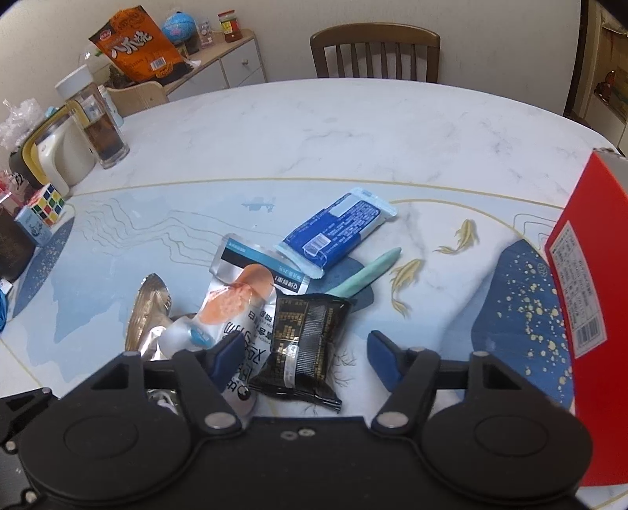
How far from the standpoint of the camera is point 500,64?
2.298 feet

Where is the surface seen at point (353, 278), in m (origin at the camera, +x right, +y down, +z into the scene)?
(0.032, 0.007, 0.204)

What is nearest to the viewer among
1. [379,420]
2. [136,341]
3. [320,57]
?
[379,420]

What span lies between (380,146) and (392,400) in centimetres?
30.4

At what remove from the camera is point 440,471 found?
40 mm

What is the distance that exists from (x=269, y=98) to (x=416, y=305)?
0.42m

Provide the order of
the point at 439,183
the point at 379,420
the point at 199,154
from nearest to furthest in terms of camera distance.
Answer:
1. the point at 379,420
2. the point at 439,183
3. the point at 199,154

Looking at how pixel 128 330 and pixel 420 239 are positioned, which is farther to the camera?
pixel 420 239

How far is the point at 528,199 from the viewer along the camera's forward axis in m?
0.23

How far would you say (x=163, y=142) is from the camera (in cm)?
41.7

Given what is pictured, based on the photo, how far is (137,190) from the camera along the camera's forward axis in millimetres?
346

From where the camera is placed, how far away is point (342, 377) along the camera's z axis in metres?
0.17

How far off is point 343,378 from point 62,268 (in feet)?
1.23

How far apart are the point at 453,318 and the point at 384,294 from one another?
0.05 m

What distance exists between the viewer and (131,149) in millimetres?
439

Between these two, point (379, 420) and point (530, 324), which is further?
point (530, 324)

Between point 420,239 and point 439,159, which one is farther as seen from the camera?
point 439,159

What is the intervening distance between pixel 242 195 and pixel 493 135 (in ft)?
1.07

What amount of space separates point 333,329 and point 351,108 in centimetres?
33.6

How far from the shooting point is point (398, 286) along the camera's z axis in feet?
0.67

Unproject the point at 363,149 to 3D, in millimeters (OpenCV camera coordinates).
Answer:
(63, -134, 306)

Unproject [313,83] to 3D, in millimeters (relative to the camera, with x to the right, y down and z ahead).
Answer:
(12, -328, 447)

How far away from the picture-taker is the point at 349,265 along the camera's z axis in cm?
22.1
